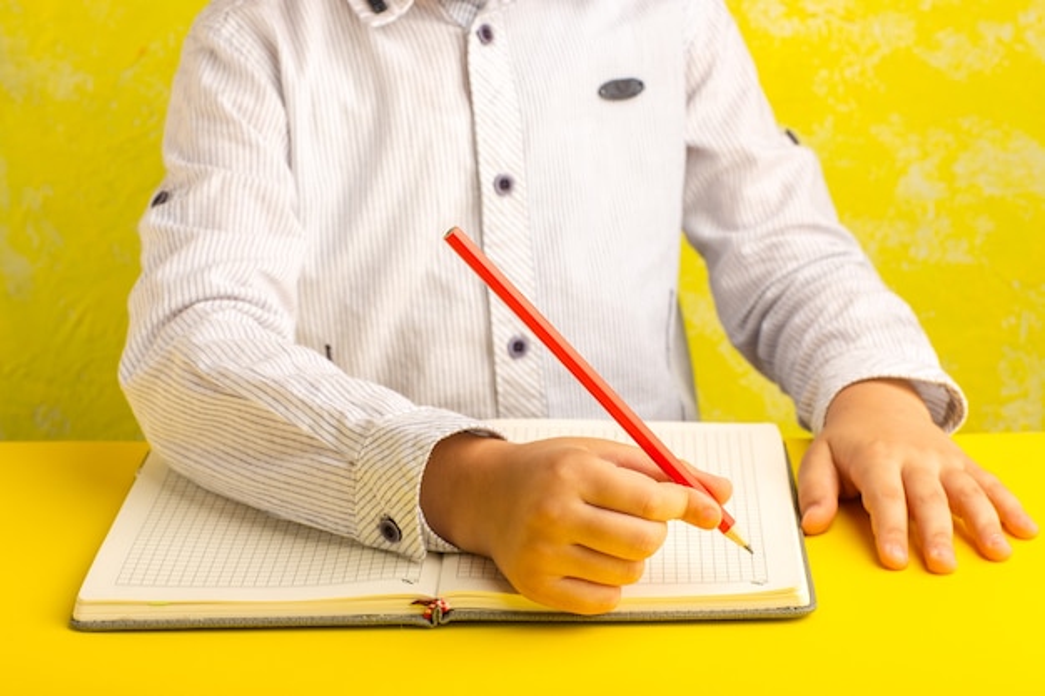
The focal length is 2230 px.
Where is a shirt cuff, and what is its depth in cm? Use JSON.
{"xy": [917, 376], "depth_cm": 102.3}
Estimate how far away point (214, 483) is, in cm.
94.2
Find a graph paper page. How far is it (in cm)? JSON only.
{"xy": [232, 551], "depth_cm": 89.1}
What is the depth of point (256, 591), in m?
0.85
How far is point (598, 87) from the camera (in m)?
1.14
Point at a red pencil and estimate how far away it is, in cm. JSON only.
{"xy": [585, 371], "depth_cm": 85.4}
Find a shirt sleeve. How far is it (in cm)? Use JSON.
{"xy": [246, 322], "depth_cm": 99.1}
